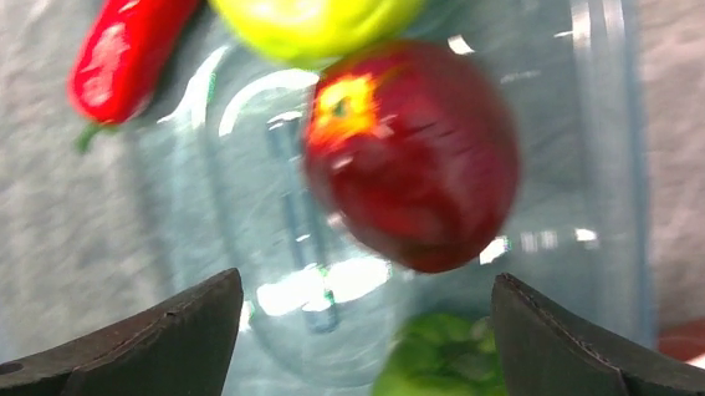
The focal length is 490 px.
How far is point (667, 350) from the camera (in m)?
0.181
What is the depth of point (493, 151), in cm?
15.0
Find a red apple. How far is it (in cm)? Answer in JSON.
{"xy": [410, 142], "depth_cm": 13.9}
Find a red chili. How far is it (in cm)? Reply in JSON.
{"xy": [134, 34], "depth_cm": 20.3}
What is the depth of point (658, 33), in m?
0.191
